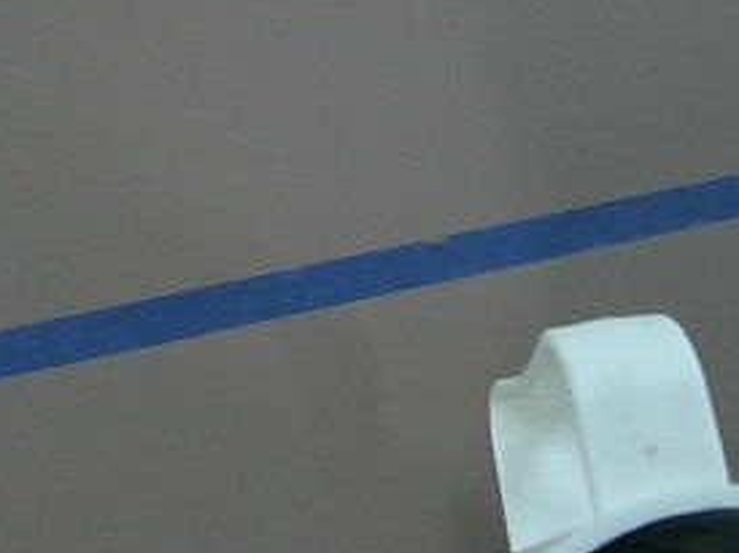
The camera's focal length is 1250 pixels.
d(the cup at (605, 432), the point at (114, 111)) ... 137 mm
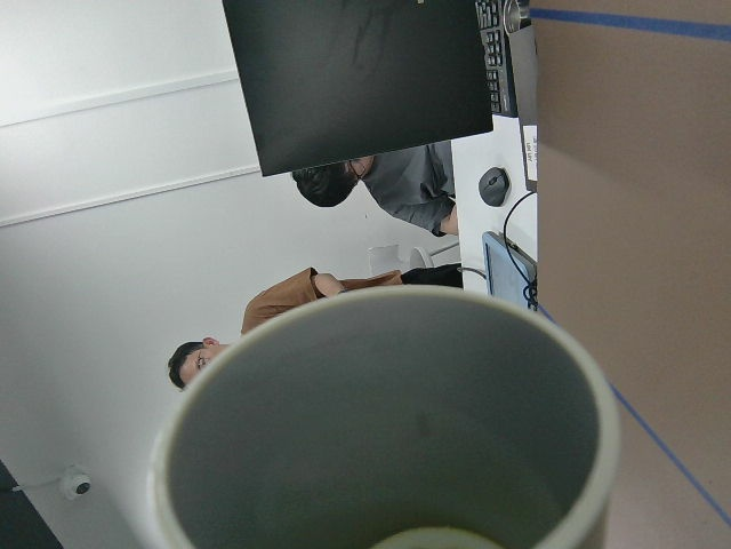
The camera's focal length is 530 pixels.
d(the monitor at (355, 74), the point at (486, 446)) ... 601 mm
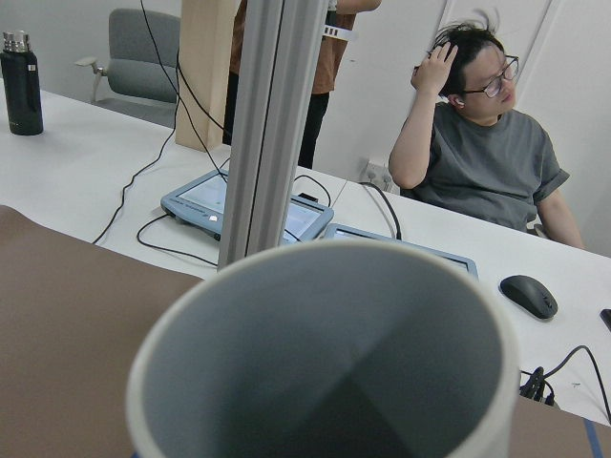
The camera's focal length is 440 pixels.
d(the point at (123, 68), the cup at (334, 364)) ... 2496 mm
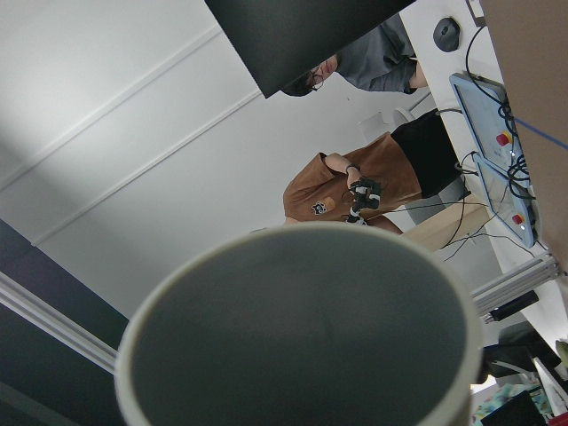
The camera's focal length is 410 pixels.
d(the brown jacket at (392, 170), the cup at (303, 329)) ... 1886 mm
